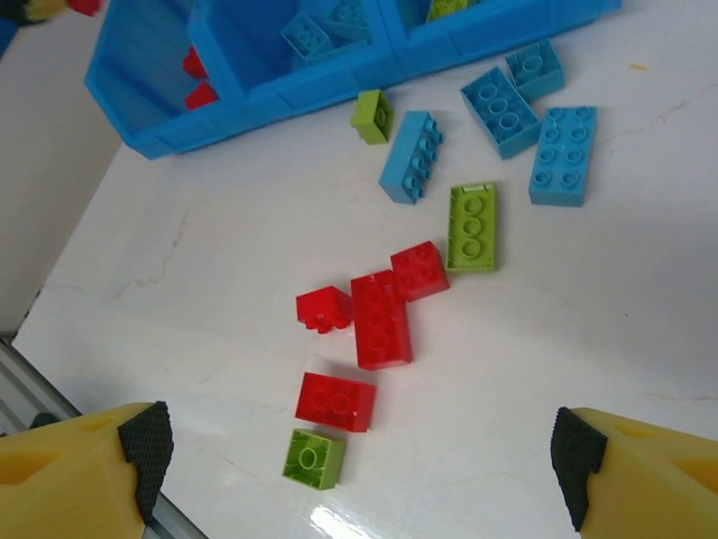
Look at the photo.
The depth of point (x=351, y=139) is 39.3 centimeters.
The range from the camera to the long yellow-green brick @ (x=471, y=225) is 30.6 centimeters.
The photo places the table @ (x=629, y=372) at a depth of 24.2 centimeters.
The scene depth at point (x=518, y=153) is 31.6 centimeters.
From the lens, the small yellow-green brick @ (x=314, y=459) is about 29.8 centimeters away.
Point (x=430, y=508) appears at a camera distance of 26.5 centimeters.
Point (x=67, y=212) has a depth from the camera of 62.0 centimeters.
